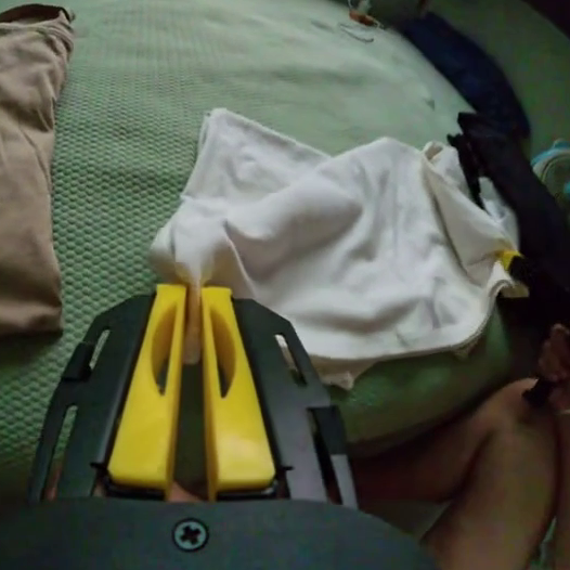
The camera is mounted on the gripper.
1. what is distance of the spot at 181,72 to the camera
Estimated at 31.6 centimetres.
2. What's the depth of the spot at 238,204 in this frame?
It's about 27.0 centimetres away.
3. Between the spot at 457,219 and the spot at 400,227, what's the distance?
They're about 10.1 centimetres apart.
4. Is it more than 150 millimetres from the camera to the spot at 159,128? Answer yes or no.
yes
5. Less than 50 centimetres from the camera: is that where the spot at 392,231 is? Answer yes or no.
yes
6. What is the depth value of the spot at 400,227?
About 37.3 centimetres from the camera.
